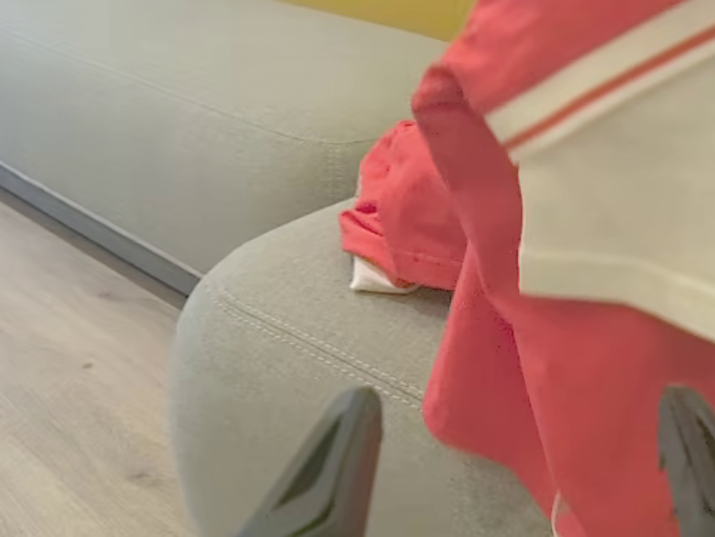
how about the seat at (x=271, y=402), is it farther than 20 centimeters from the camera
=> yes
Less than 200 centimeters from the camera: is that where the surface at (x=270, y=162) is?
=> yes
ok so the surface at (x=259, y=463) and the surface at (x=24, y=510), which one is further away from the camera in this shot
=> Measured from the camera, the farther of the surface at (x=259, y=463) and the surface at (x=24, y=510) is the surface at (x=24, y=510).
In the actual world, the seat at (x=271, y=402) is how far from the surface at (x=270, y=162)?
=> The real-world distance between the seat at (x=271, y=402) and the surface at (x=270, y=162) is approximately 41.9 centimeters.
